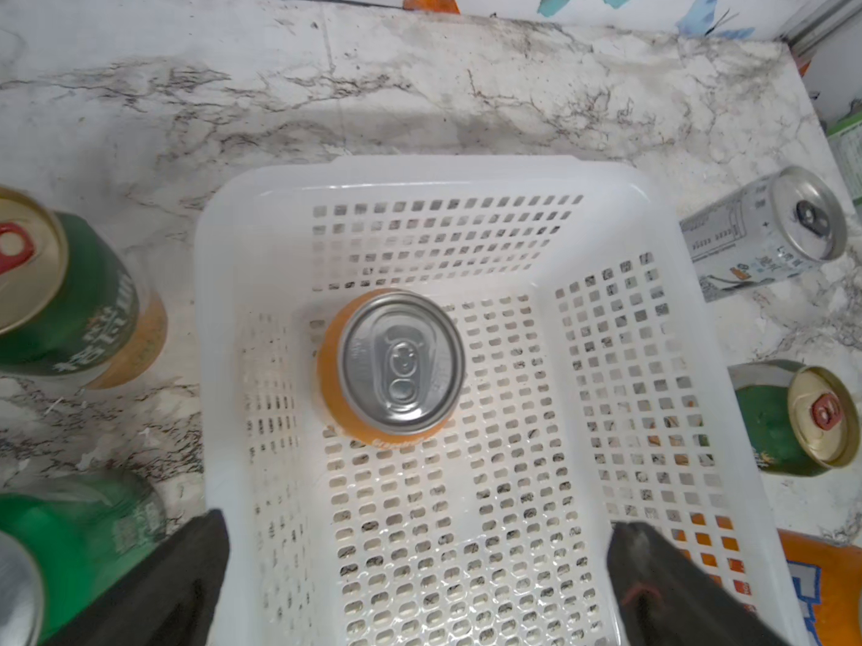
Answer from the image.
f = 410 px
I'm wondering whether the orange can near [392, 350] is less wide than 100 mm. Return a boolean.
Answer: true
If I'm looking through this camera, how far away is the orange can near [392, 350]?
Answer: 166 mm.
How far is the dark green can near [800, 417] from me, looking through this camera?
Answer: Depth: 233 mm.
